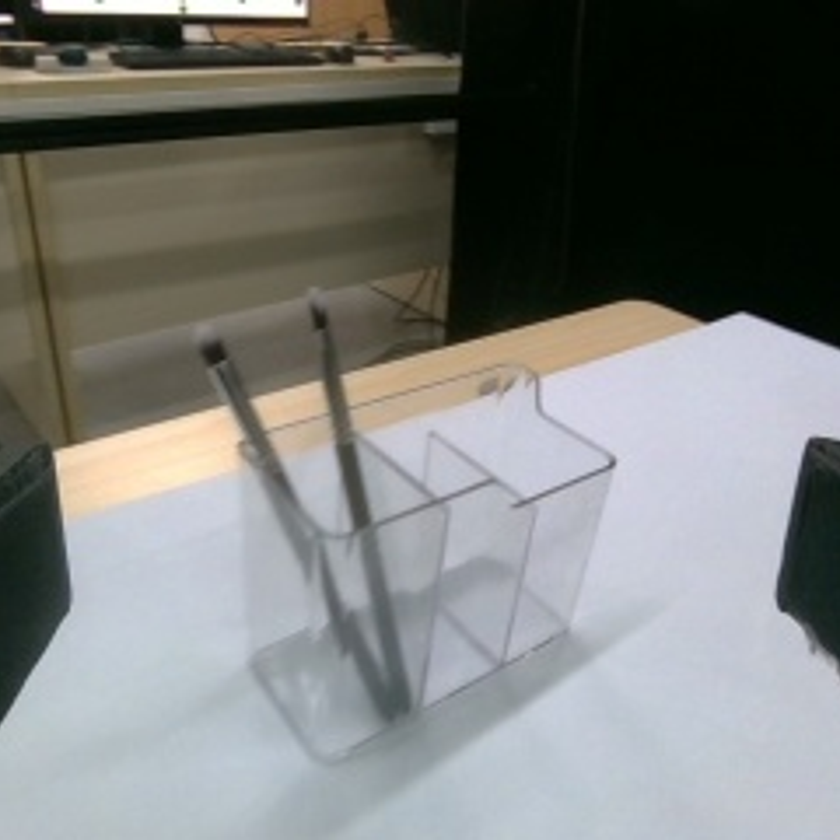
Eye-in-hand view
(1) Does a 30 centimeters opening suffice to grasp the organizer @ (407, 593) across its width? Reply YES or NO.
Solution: YES
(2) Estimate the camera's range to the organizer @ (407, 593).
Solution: It's 23.9 centimeters away.
